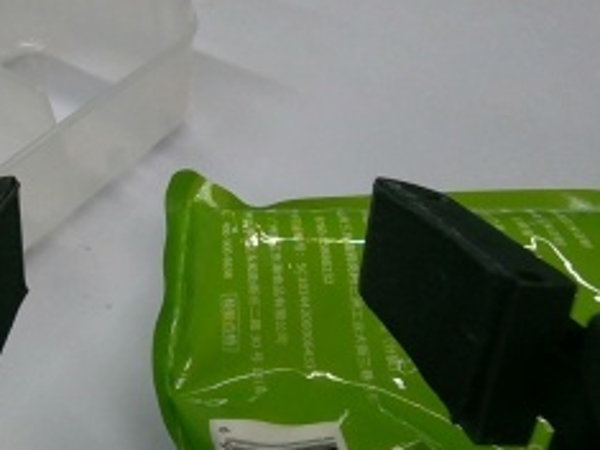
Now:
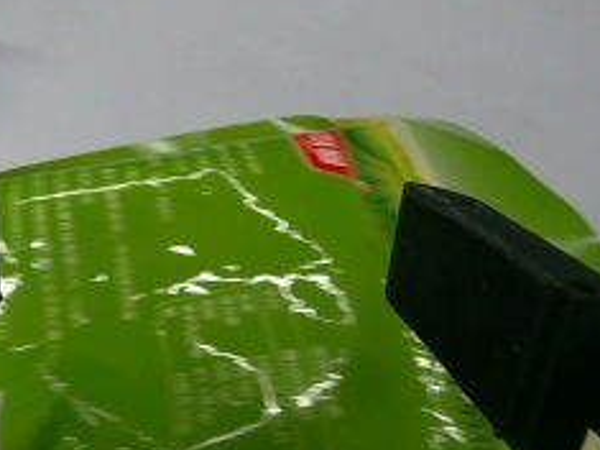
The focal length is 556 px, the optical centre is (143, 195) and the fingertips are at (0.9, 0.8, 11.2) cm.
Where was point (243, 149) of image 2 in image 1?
[561, 218]
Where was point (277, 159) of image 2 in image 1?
out of view
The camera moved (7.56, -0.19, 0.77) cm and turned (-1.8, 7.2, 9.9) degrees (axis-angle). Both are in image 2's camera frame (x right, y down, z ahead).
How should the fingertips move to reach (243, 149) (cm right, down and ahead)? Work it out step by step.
Match in image 1: (561, 218)
Lens distortion: small
Without the rotation = (561, 218) rotated by (1.8, -7.2, -9.9) degrees = (458, 139)
Parallax in x = 458 - 243 = 215 px
Pixels from centre = 458 - 143 = 315 px
Depth = (focal length * move right - pixels from centre * move ahead) / parallax = (556 * 7.56 - 315 * 0.77) / 215 = (4203.36 - 242.55) / 215 = 3960.81 / 215 = 18.4 cm
Right of the camera = (x - centre x) * depth / focal length = (243 - 143) * 18.4 / 556 = 3.3 cm
Down from the camera = (y - centre y) * depth / focal length = (149 - 195) * 18.4 / 556 = -1.5 cm
From the fingertips = (right, down, depth) - fingertips = (3.3, -1.5, 18.4) - (0.9, 0.8, 11.2) = (2.4, -2.3, 7.2) cm
Between the fingers? no
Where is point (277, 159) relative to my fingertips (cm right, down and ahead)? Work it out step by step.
Match in image 1: out of view, so can't triangulate
Depth by eye: about 17.2 cm
Right of the camera = (x - centre x) * depth / focal length = (277 - 143) * 17.2 / 556 = 4.1 cm
Down from the camera = (y - centre y) * depth / focal length = (159 - 195) * 17.2 / 556 = -1.1 cm
From the fingertips = (right, down, depth) - fingertips = (4.1, -1.1, 17.2) - (0.9, 0.8, 11.2) = (3.2, -1.9, 6.0) cm
Between the fingers? no
